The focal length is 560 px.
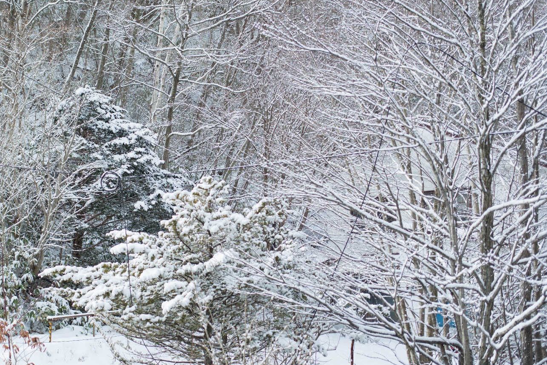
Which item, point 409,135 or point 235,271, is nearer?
point 409,135

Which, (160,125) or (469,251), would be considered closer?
(469,251)

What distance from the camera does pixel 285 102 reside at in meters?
11.1

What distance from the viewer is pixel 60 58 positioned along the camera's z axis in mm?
22172

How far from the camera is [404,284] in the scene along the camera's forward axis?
7.73 metres

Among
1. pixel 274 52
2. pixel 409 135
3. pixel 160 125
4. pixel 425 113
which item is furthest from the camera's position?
pixel 160 125

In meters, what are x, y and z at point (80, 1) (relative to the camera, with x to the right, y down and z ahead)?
(-6.79, -6.38, 19.24)

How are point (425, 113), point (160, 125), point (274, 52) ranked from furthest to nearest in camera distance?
point (160, 125) > point (274, 52) > point (425, 113)

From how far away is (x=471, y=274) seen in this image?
6744 mm

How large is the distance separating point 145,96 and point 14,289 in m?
11.6

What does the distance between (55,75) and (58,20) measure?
2456mm

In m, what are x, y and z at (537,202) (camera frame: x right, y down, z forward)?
(2.71, 0.21, 6.08)

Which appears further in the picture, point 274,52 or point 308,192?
point 274,52

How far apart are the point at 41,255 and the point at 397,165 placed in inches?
438

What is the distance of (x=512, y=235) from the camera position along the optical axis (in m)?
7.58

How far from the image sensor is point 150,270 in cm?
829

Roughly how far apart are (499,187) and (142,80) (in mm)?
17857

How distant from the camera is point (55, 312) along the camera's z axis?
14537 mm

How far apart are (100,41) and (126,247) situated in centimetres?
1307

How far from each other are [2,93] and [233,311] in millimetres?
10832

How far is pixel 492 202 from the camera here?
22.3 feet

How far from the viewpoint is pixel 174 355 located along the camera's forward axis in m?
9.23

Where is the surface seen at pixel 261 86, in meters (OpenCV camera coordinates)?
(-0.38, -2.83, 16.54)
